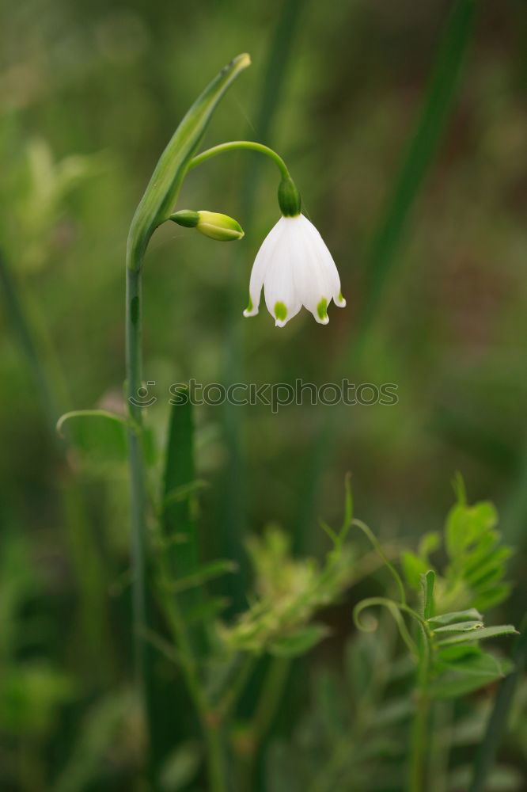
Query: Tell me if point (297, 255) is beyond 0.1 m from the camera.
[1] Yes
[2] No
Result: 1
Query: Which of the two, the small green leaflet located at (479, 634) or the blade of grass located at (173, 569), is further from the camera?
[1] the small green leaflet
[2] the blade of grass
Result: 2
